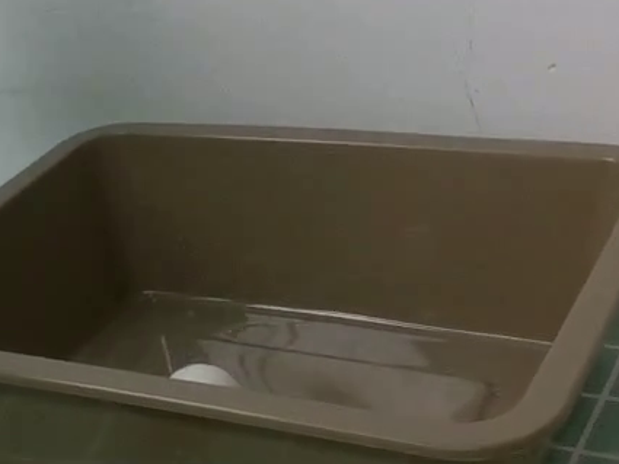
A string stretched from the spot at column 567, row 22 to the spot at column 618, row 416 would measure 17.7 centimeters.
Measured from the camera, the farther of the spot at column 147, row 309 and the spot at column 567, row 22 is the spot at column 147, row 309.
Relative to the camera, the spot at column 401, row 313 sits at a depth of 66.5 centimeters.
From the viewpoint of this photo, the spot at column 539, row 437 is 43.0 centimeters away.
The spot at column 70, row 197 sits 69.3 centimeters from the camera.
The spot at column 618, row 416 is at a depth of 56.4 centimeters.
